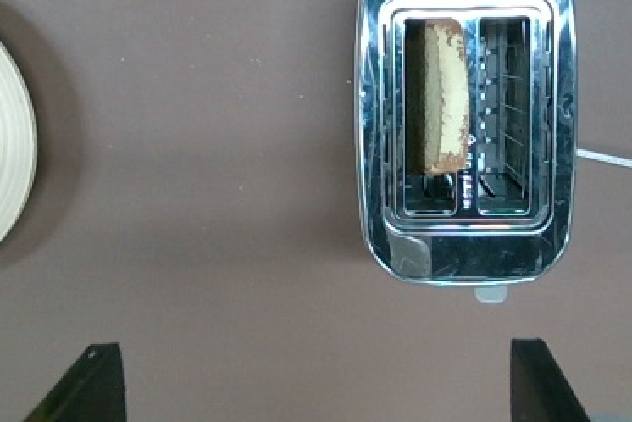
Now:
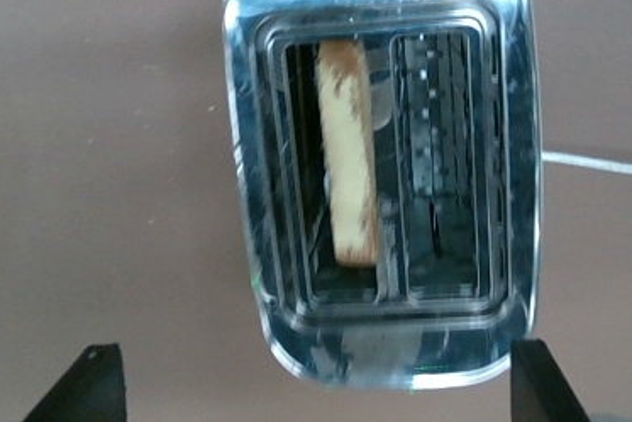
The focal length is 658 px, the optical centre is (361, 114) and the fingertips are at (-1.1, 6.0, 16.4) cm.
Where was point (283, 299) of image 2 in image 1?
[385, 207]
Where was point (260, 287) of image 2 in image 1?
[367, 198]
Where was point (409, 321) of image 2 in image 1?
[477, 230]
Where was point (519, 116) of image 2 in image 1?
[565, 78]
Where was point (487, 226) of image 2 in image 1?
[538, 158]
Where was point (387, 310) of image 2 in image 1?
[461, 221]
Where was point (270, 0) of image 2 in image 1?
out of view
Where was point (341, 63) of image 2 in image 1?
[450, 27]
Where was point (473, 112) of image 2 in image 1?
[532, 75]
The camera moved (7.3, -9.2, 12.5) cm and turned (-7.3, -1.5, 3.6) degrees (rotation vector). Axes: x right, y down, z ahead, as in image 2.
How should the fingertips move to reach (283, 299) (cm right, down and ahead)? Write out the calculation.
Match in image 1: (385, 207)
Lens distortion: small
Corrected for the turn = (385, 207) rotated by (7.3, 1.5, -3.6) degrees = (405, 120)
Disparity in y = 120 - 299 = -179 px
Pixels from centre = 120 - 114 = 6 px
Depth = (focal length × move down - pixels from centre × move ahead) / disparity = (658 × (-9.2) - 6 × 12.5) / (-179) = (-6053.6 - 75) / (-179) = -6128.6 / (-179) = 34.2 cm
Right of the camera = (x - centre x) × depth / focal length = (283 - 361) × 34.2 / 658 = -4.1 cm
Down from the camera = (y - centre y) × depth / focal length = (299 - 114) × 34.2 / 658 = 9.6 cm
From the fingertips = (right, down, depth) - fingertips = (-4.1, 9.6, 34.2) - (-1.1, 6.0, 16.4) = (-3.0, 3.6, 17.8) cm
Would closing now pinch that exact spot? no
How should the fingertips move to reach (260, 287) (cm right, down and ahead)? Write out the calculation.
Match in image 1: (367, 198)
Lens distortion: small
Corrected for the turn = (367, 198) rotated by (7.3, 1.5, -3.6) degrees = (387, 113)
Disparity in y = 113 - 287 = -174 px
Pixels from centre = 113 - 114 = -1 px
Depth = (focal length × move down - pixels from centre × move ahead) / disparity = (658 × (-9.2) - (-1) × 12.5) / (-174) = (-6053.6 - (-12.5)) / (-174) = -6041.1 / (-174) = 34.7 cm
Right of the camera = (x - centre x) × depth / focal length = (260 - 361) × 34.7 / 658 = -5.3 cm
Down from the camera = (y - centre y) × depth / focal length = (287 - 114) × 34.7 / 658 = 9.1 cm
From the fingertips = (right, down, depth) - fingertips = (-5.3, 9.1, 34.7) - (-1.1, 6.0, 16.4) = (-4.2, 3.1, 18.3) cm
Would closing now pinch that exact spot? no
